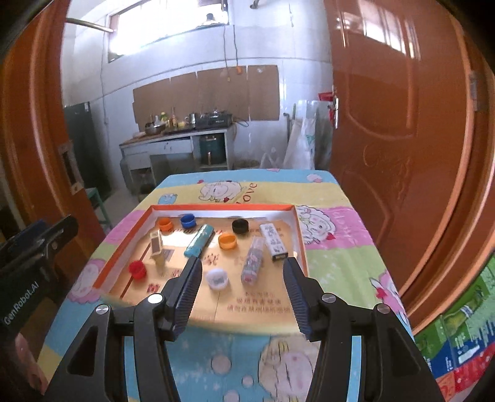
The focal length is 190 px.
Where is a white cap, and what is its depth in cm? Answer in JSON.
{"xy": [217, 278], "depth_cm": 24.4}
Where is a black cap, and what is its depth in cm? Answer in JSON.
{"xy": [240, 226], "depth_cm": 34.2}
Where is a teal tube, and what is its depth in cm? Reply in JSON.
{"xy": [200, 240], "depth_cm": 30.6}
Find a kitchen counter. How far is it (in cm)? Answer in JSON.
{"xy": [186, 139], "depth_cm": 163.3}
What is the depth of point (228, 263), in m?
0.279
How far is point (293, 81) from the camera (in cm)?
167.5
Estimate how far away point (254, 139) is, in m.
2.039
